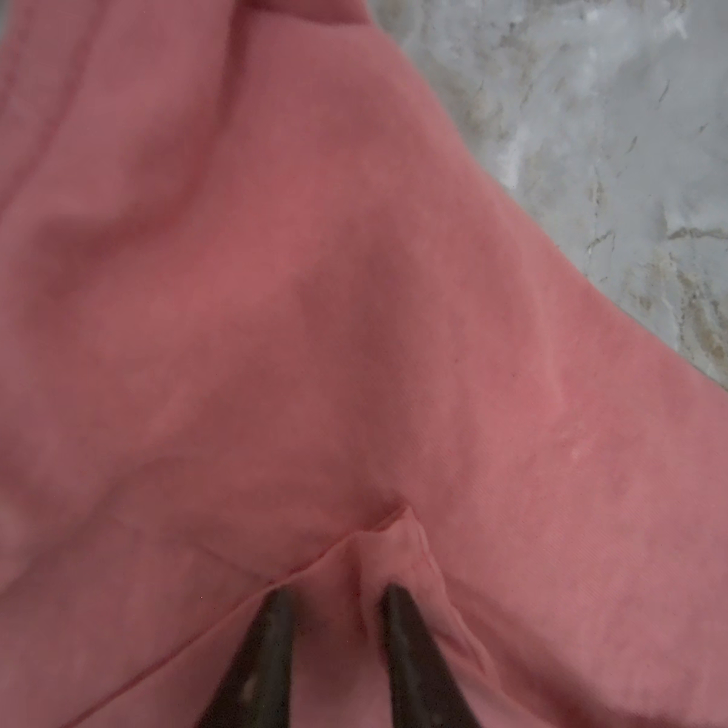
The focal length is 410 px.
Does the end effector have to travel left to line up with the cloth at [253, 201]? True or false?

true

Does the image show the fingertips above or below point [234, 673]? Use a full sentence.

The fingertips appear above point [234, 673] in the image.

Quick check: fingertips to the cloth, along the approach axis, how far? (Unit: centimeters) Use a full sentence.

Moving straight along its axis, the tool tip reaches the level of the cloth after 4.5 cm.

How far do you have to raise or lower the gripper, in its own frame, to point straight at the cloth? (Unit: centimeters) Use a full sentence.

Seen from the wrist camera, the cloth sits off the gripper axis vertically, at 8.0 cm up.

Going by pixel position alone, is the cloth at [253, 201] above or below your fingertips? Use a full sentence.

In the photo, the cloth at [253, 201] is above the fingertips.

